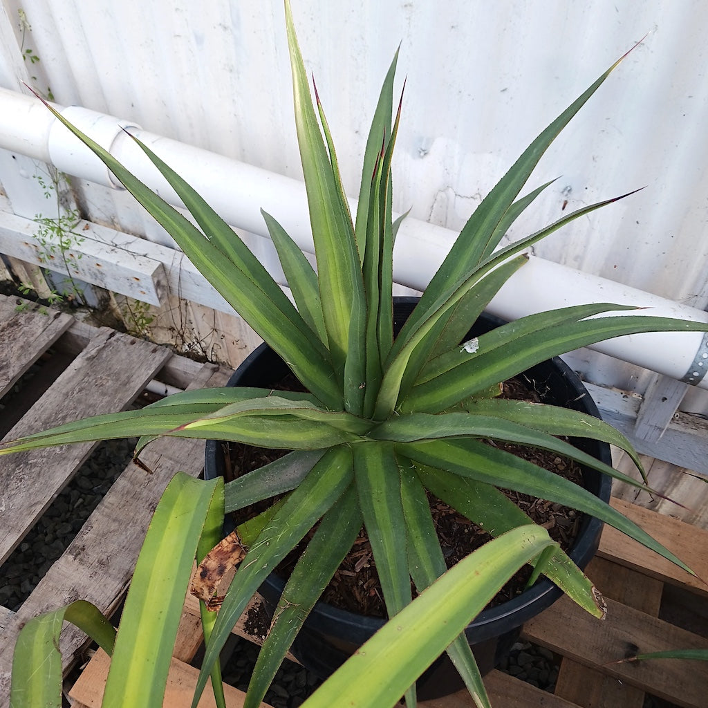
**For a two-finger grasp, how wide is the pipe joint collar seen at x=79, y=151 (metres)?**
About 0.110m across.

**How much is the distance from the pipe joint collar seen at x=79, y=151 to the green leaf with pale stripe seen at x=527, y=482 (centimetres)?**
It's about 88.3cm.

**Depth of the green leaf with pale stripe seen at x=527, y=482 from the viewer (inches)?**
Around 38.7in.

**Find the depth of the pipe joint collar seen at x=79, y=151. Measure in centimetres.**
Looks like 148.1cm.

